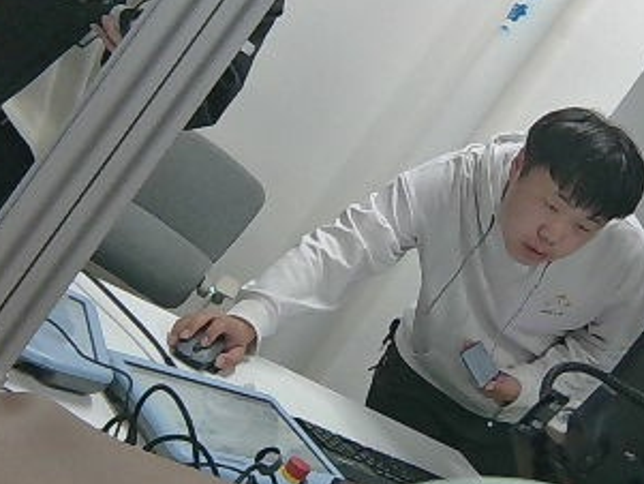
What distance is the spot at 13,296 from the camera at? Tell me briefly. -> I'd estimate 0.70m.
How far is the spot at 535,307 from the spot at 204,39? Tell me briefly. -> It comes to 1.18m.
please estimate depth for the spot at 304,298
Tell me briefly. -> Depth: 1.67m.
I want the one farther from the camera, the spot at 535,307 or the spot at 204,39. Tell me briefly. -> The spot at 535,307 is further away.
Quick one: depth of the spot at 640,354? Tell me briefly. -> I'd say 1.07m.
Camera-to-spot at 463,435 range? Tell me briefly. -> The camera is 1.95m from the spot at 463,435.
Estimate depth: the spot at 480,159. Tell me briefly. -> That's 1.73m.
If you measured straight from the spot at 480,159 to the spot at 640,354 with a ruler, what would you get? Tell me briefly. -> approx 0.71m
